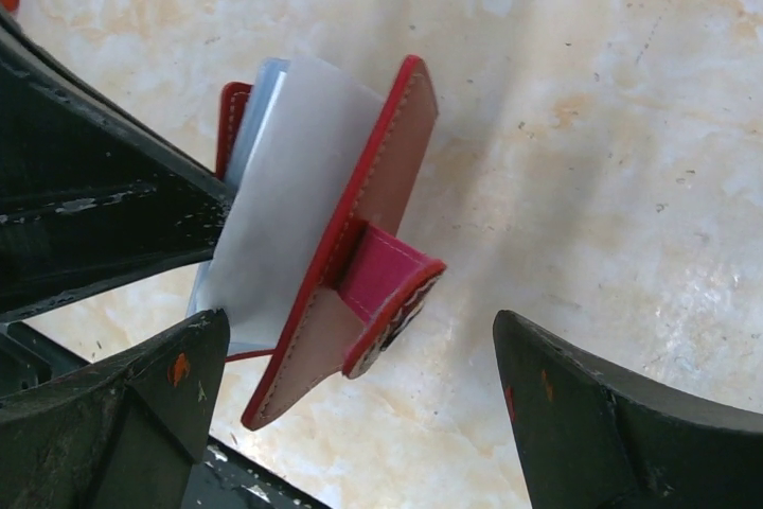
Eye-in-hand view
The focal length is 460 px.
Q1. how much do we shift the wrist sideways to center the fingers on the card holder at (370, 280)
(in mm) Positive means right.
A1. 4

